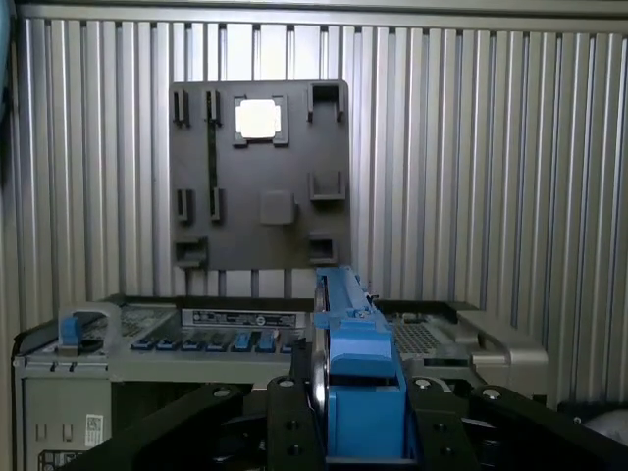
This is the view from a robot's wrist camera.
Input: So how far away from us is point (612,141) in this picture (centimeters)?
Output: approx. 46.2 centimeters
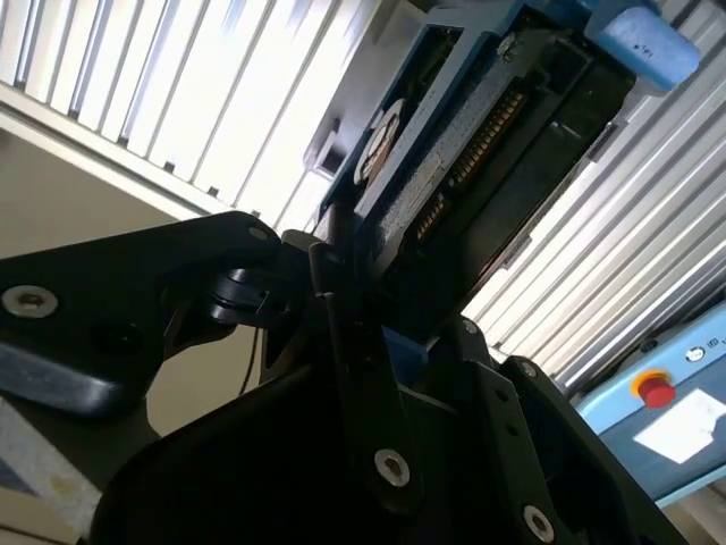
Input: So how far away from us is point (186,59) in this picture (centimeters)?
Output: approx. 33.6 centimeters
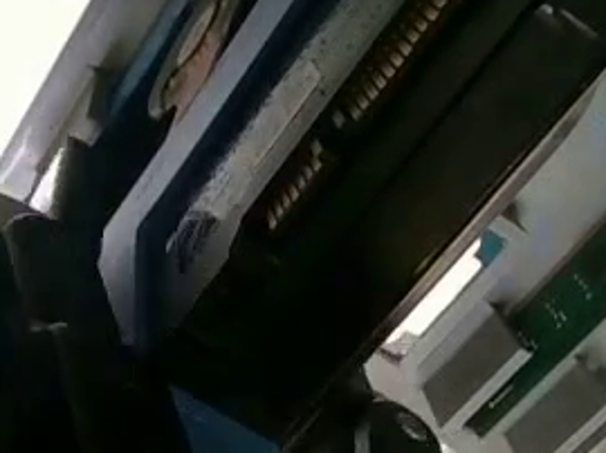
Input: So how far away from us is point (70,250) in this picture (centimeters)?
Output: approx. 11.2 centimeters
